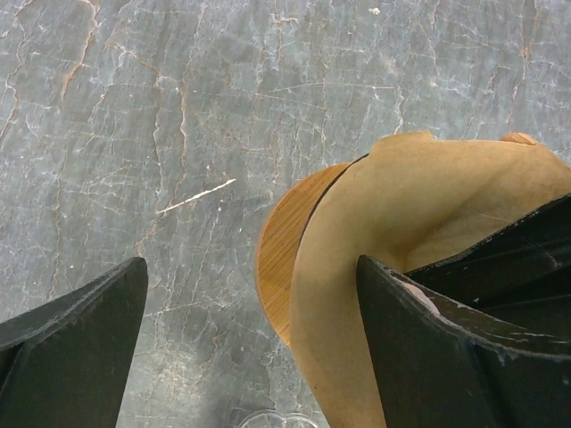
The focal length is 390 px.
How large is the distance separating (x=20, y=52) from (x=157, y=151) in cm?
12.9

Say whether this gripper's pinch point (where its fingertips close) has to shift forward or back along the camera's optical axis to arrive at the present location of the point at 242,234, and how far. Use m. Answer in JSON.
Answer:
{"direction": "forward", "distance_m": 0.167}

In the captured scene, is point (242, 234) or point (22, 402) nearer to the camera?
point (22, 402)

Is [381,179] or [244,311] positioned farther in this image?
[244,311]

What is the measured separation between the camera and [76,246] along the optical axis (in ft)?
0.933

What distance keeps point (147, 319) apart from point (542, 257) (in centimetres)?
26.3

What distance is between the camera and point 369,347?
0.131 metres

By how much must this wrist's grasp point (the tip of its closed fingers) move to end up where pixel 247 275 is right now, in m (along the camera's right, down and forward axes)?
(-0.018, 0.032, 0.167)

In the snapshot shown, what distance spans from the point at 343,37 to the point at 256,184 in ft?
0.503

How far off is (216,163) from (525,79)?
0.309m

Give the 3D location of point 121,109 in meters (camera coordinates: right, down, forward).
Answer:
(-0.131, -0.084, 0.297)

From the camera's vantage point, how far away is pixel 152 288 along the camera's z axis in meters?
0.297

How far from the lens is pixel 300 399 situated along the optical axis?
32.1 centimetres

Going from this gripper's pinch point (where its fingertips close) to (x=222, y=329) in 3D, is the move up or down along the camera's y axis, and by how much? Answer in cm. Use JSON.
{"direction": "down", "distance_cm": 7.4}

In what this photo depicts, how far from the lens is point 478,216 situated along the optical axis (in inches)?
5.79

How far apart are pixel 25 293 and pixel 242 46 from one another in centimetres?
26.1

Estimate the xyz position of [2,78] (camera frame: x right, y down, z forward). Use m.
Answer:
(-0.217, -0.104, 0.277)

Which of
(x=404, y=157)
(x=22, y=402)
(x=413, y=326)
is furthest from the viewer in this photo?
(x=404, y=157)

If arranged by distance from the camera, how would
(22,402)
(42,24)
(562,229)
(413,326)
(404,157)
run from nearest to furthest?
(22,402) → (413,326) → (562,229) → (404,157) → (42,24)

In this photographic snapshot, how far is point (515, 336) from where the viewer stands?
0.248 ft

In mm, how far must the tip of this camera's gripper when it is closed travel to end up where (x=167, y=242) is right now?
172

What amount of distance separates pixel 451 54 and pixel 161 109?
0.886 ft

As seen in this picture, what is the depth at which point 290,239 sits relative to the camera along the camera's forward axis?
17.5cm

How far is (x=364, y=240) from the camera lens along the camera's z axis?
147mm

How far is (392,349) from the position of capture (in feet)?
0.363

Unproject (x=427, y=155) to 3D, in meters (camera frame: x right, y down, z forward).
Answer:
(0.052, -0.021, 0.145)

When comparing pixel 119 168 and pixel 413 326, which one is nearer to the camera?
pixel 413 326
